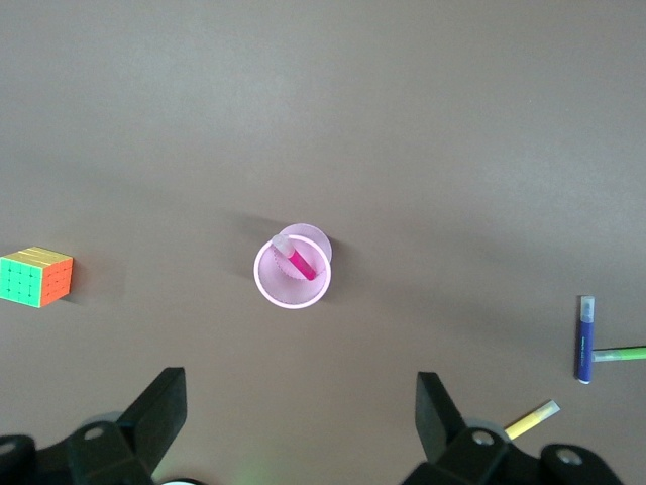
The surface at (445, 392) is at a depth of 5.2 inches.
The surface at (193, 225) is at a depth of 21.6 inches.
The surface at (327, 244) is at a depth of 20.9 inches.
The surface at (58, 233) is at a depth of 22.2 inches.
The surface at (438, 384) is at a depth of 5.5 inches.
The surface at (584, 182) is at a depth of 19.8 inches.
